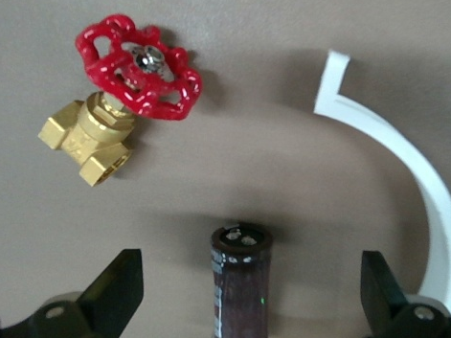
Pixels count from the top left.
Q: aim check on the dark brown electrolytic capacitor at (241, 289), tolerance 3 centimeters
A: Yes.
